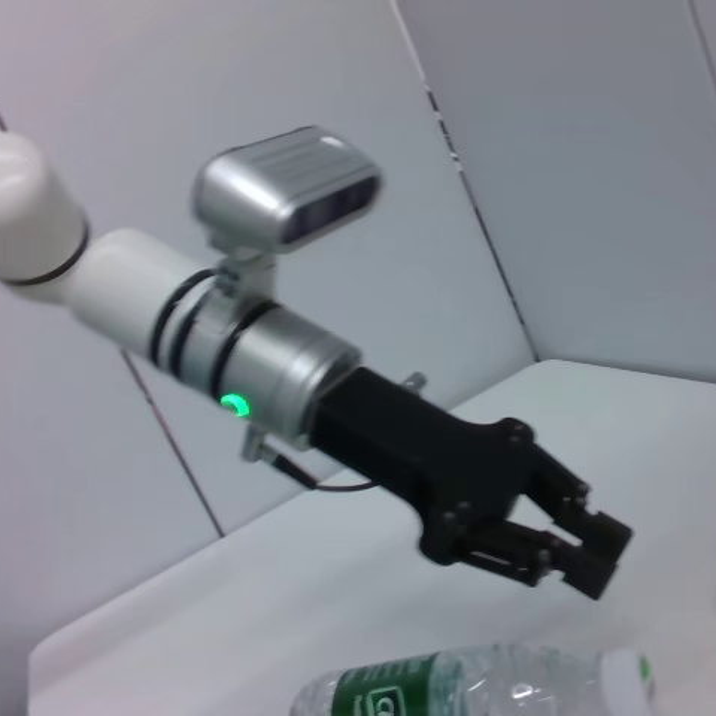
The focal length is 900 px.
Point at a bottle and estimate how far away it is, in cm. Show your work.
Position in the image: (479, 691)
Edge pixels: (316, 679), (652, 679)
Span in the image = 652 − 316 = 336 px
Real span ≈ 17.0 cm
Distance from the camera = focal length × real span / span in the image = 900 × 17.0 / 336 = 45.5 cm
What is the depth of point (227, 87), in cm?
87.6
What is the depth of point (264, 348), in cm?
42.0
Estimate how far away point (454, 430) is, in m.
0.412
